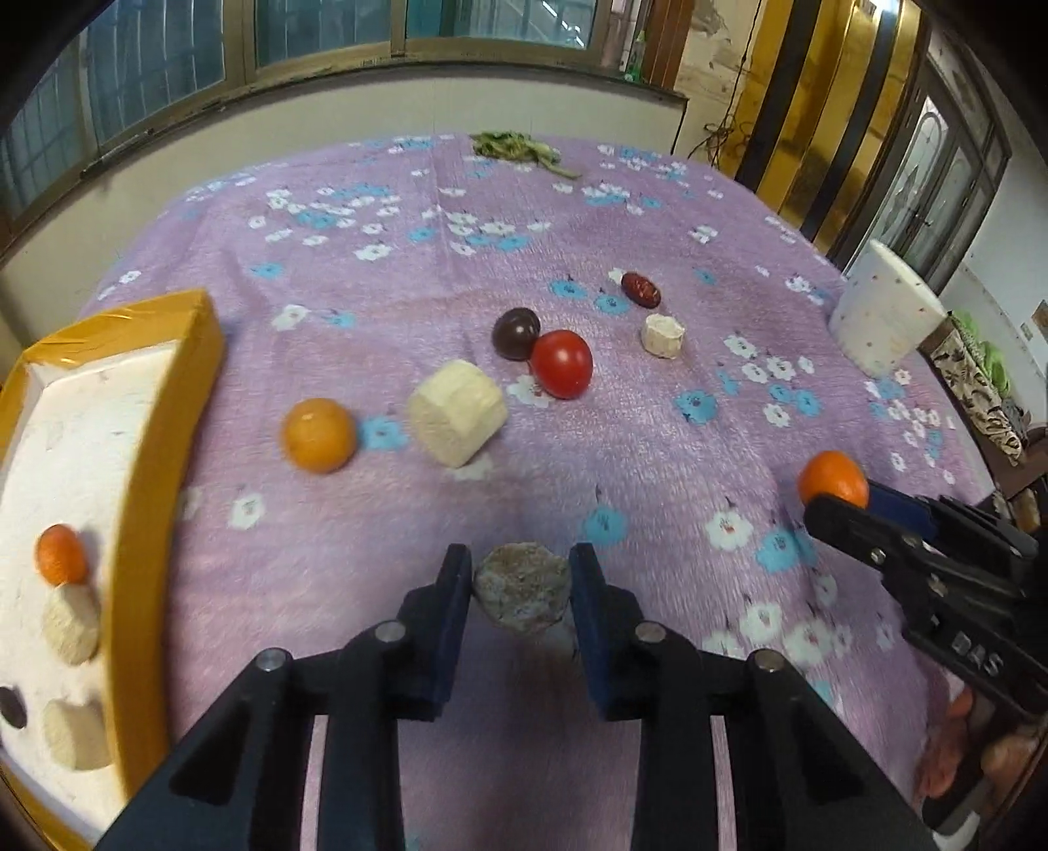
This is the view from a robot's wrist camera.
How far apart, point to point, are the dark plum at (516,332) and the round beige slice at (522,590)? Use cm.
12.7 cm.
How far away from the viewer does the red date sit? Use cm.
23.7 cm.
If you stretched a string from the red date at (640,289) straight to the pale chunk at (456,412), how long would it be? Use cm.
16.3 cm.
